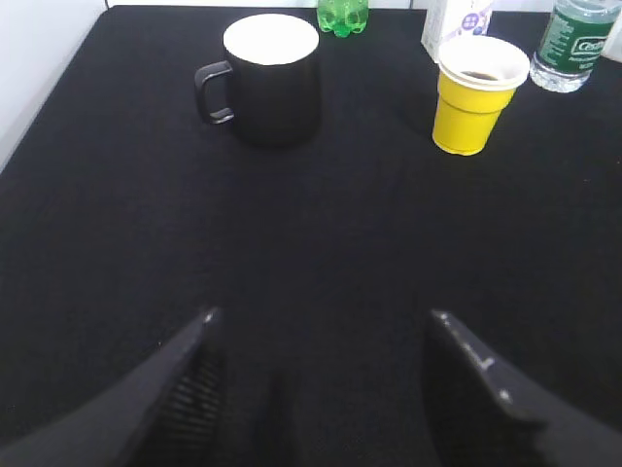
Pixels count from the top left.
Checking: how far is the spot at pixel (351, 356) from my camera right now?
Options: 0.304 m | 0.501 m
0.304 m
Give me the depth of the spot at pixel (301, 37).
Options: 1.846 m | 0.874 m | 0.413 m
0.413 m
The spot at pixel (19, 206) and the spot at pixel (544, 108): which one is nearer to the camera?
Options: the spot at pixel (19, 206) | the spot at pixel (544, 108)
the spot at pixel (19, 206)
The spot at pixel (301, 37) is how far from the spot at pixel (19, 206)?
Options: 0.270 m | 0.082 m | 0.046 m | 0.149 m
0.270 m
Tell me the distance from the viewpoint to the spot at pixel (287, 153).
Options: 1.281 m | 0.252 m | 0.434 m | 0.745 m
0.434 m
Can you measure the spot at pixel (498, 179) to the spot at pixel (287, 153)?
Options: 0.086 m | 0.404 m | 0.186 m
0.186 m
